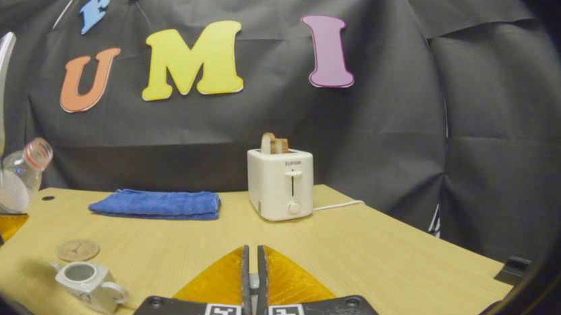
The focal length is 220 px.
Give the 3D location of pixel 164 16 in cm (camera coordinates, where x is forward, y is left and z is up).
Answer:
(61.6, 42.0, 64.1)

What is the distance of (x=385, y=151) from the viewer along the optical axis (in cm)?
71.7

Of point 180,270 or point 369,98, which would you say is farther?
point 369,98

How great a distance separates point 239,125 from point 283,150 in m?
0.206

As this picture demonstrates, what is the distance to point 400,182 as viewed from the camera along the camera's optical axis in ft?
2.344

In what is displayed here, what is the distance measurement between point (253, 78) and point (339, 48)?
12.57 inches

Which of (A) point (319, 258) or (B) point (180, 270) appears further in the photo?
(A) point (319, 258)

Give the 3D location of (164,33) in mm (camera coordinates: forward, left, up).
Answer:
(624, 405, 536)

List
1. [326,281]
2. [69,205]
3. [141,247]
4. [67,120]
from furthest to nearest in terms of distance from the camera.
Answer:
[67,120] > [69,205] > [141,247] > [326,281]

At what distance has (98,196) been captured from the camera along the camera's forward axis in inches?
22.62

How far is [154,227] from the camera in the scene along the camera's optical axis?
0.409 m

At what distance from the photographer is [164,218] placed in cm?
46.1

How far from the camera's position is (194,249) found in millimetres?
340

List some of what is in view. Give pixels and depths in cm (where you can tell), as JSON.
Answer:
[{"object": "coaster", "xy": [77, 250], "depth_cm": 23.6}, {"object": "bottle", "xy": [18, 176]}, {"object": "teapot", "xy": [90, 285], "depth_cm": 11.8}]

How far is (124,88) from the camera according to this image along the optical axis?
0.627 metres

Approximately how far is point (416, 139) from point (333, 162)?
33.2cm

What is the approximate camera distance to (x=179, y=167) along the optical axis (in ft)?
2.225

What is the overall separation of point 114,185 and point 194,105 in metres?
0.459
